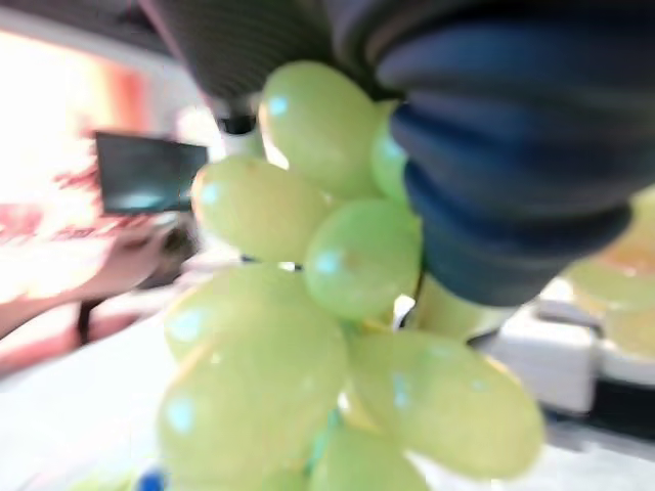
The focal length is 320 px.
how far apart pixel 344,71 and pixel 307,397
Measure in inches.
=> 2.9 in
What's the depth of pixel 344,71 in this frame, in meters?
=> 0.074 m
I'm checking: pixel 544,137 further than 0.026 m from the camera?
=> yes
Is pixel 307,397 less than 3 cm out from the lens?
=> no
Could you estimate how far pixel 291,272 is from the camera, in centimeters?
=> 8.8 cm
